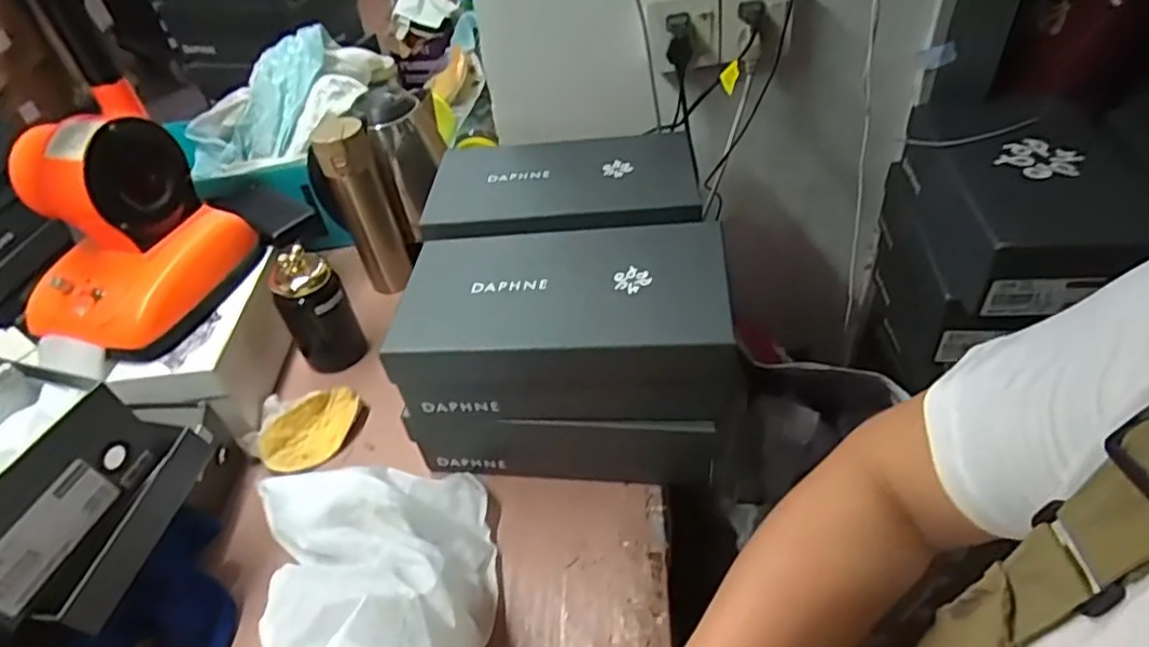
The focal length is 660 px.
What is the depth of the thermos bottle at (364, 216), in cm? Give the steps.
Opposite edges: (326, 118), (403, 290)
True size ≈ 25.3 cm
Size in the image = √((403 - 326)² + (290 - 118)²) = 188 px
Distance = focal length × true size / size in the image = 660 × 25.3 / 188 = 88.8 cm
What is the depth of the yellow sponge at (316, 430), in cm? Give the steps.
Opposite edges: (255, 446), (363, 406)
True size ≈ 13.0 cm
Size in the image = √((363 - 255)² + (446 - 406)²) = 115 px
Distance = focal length × true size / size in the image = 660 × 13.0 / 115 = 74.6 cm
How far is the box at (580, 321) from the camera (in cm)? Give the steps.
Opposite edges: (386, 333), (734, 333)
True size ≈ 33.2 cm
Size in the image = 734 - 386 = 348 px
Distance = focal length × true size / size in the image = 660 × 33.2 / 348 = 63.0 cm
